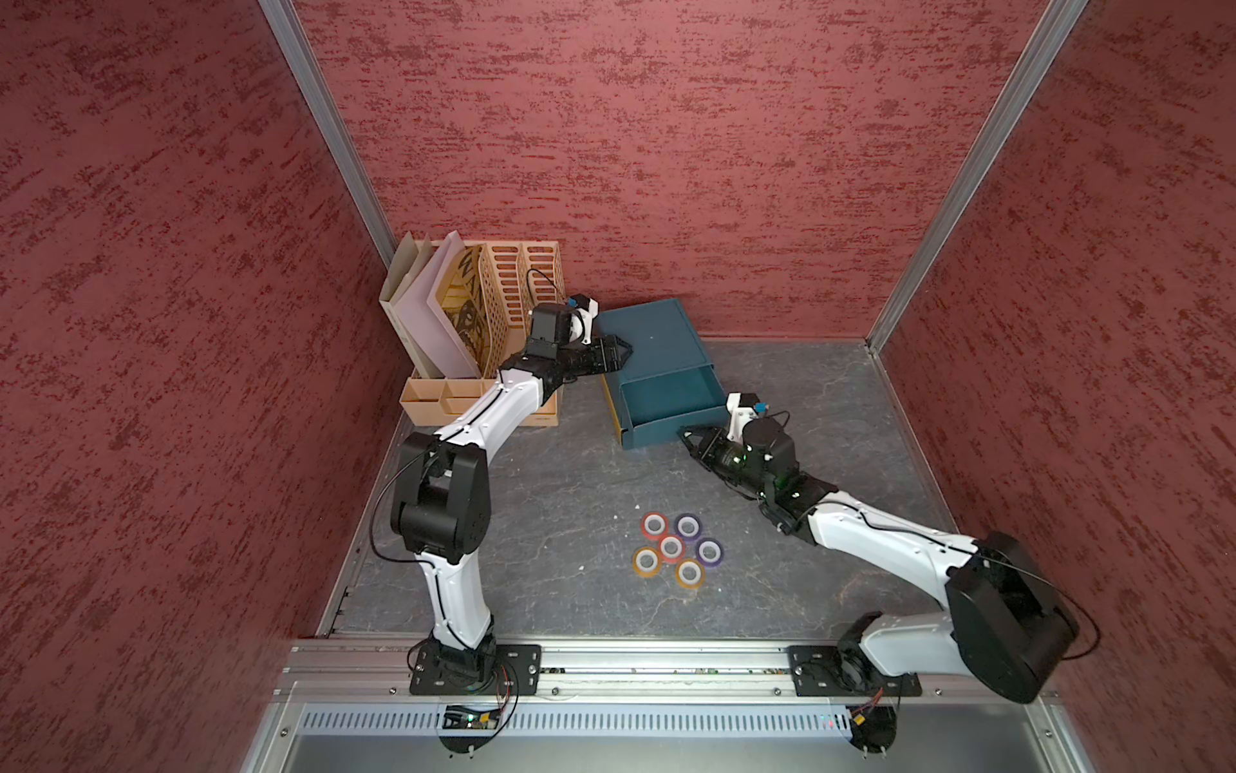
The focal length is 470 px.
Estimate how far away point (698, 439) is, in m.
0.81
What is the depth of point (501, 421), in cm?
58.6
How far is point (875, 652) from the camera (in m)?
0.63
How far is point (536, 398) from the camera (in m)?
0.67
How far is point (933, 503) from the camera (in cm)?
97.6
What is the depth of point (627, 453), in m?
1.02
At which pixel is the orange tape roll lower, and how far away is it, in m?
(690, 573), 0.860 m
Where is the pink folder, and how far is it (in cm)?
(441, 357), 99.8 cm
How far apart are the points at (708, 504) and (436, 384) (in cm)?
63.6
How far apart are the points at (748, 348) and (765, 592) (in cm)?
60.8
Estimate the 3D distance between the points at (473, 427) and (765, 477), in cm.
39.5
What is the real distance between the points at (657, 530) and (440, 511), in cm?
49.0
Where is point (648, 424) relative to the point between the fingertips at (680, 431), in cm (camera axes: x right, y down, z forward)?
-5.7, -1.5, -3.0
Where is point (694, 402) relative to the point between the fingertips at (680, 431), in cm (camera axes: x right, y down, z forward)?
3.7, -4.9, 8.1
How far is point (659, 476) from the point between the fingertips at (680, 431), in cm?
19.0
